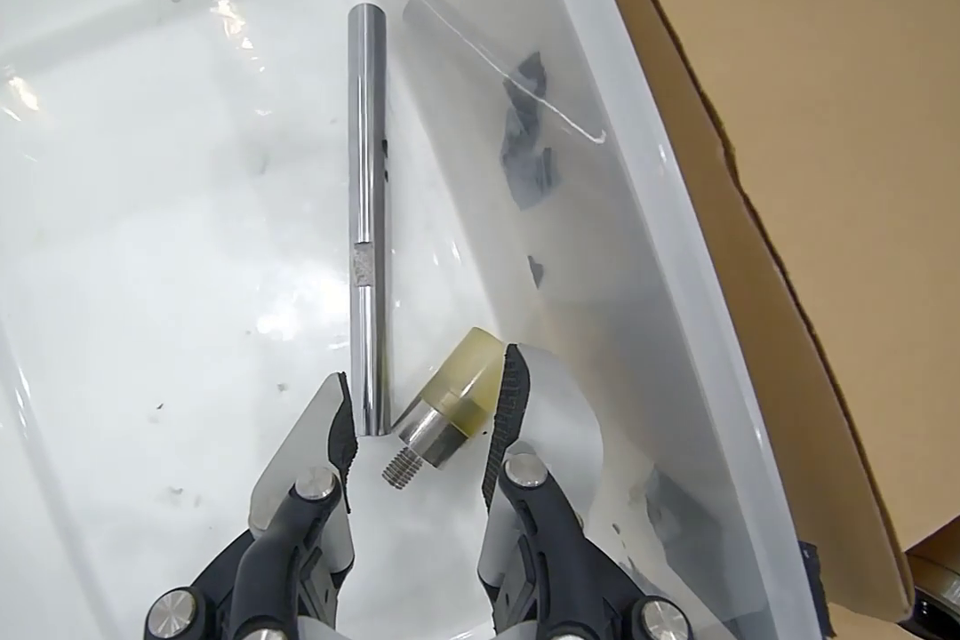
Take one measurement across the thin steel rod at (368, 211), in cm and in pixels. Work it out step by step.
True size ≈ 15.5 cm
Edge pixels: (367, 3), (371, 435)
Apparent size = √((371 - 367)² + (435 - 3)²) = 432 px
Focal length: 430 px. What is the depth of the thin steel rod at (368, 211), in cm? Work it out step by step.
Depth = focal length × true size / apparent size = 430 × 15.5 / 432 = 15.4 cm
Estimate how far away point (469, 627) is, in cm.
16.2
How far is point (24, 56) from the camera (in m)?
0.151
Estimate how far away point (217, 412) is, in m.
0.157
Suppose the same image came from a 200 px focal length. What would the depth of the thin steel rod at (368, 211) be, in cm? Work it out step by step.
Depth = focal length × true size / apparent size = 200 × 15.5 / 432 = 7.2 cm
